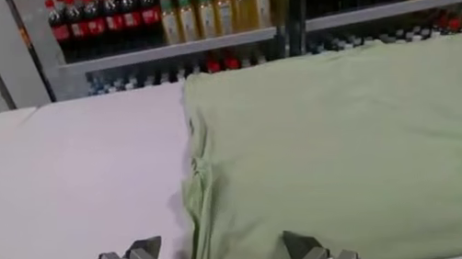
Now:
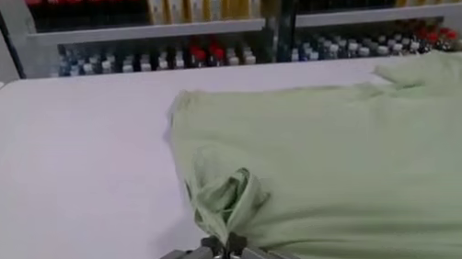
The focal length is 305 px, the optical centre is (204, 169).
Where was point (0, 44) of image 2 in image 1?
[36, 78]
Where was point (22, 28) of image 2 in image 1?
[54, 62]
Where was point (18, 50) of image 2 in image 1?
[51, 81]
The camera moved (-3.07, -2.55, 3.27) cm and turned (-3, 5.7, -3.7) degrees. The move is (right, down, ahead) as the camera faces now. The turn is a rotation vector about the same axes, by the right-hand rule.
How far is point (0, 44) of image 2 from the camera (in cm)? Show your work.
Same point in image 1: (36, 78)
Lens distortion: small
With the camera's turn undone = (36, 78) rotated by (3, -5.7, 3.7) degrees = (-2, 41)
Disparity in y = 41 - 44 = -3 px, too small to triangulate
Depth by eye ≈ 164.4 cm
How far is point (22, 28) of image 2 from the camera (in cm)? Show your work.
Same point in image 1: (54, 62)
Lens distortion: small
With the camera's turn undone = (54, 62) rotated by (3, -5.7, 3.7) degrees = (19, 26)
Disparity in x = 19 - 22 = -3 px, too small to triangulate
Depth by eye ≈ 107.0 cm
